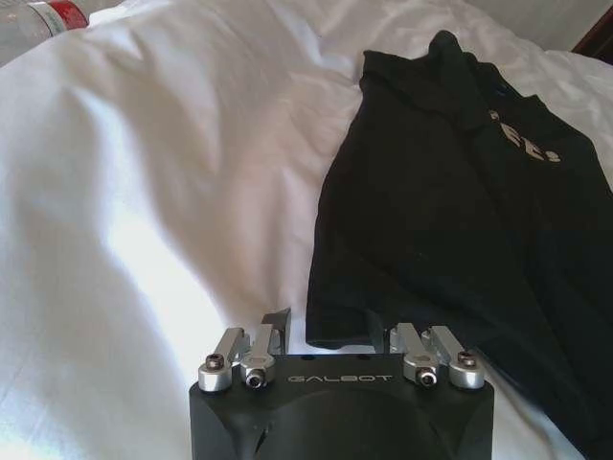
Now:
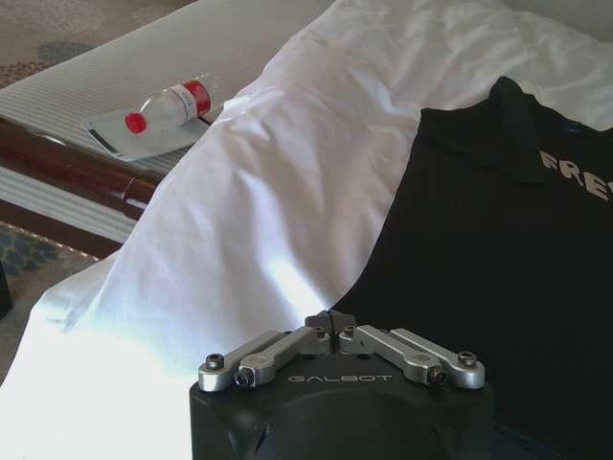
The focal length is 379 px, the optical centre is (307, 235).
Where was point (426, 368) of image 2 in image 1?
moved
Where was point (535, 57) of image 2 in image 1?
[467, 36]
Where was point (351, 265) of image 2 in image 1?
[251, 241]
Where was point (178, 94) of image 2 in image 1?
[40, 14]
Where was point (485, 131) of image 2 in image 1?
[423, 93]
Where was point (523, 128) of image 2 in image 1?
[463, 95]
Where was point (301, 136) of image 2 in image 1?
[192, 61]
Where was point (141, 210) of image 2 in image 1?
out of view
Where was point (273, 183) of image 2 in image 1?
[137, 114]
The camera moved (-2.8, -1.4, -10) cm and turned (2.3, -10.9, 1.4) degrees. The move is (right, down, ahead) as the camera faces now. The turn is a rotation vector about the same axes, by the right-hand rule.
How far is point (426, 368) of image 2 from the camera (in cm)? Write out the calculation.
In image 1: it moved, so can't triangulate
Depth by eye ≈ 13.7 cm
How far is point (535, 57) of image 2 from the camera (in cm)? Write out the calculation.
In image 1: (467, 36)
Lens distortion: small
Without the rotation = (467, 36) rotated by (-2.3, 10.9, -1.4) degrees = (550, 30)
Disparity in y = 30 − 57 = -27 px
Pixels from centre = 30 − 235 = -205 px
Depth = (focal length × move down − pixels from centre × move ahead) / disparity = (379 × (-1.4) − (-205) × (-10)) / (-27) = (-530.6 − 2050) / (-27) = -2580.6 / (-27) = 95.6 cm
